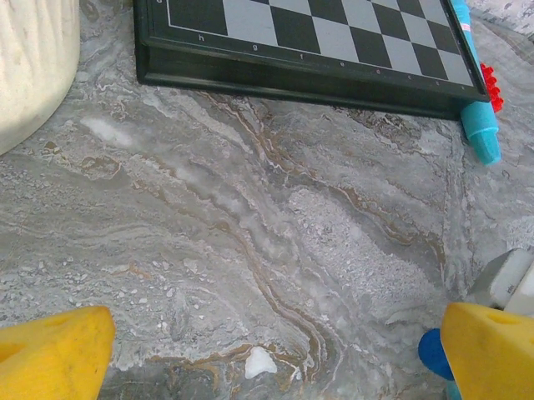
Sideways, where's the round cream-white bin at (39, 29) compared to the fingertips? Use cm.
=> 10.7 cm to the left
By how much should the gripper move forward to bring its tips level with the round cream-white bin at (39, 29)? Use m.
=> 0.095 m
